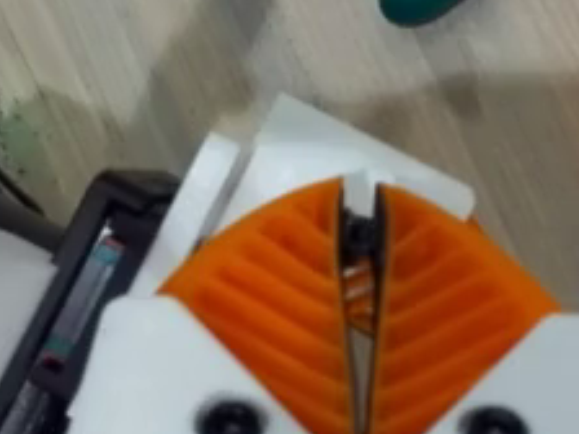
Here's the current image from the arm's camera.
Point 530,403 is 0.30 meters above the table.
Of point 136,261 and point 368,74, point 368,74 is lower.
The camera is 0.39 meters above the table.
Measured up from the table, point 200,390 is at 0.30 meters.
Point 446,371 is 0.29 meters above the table.
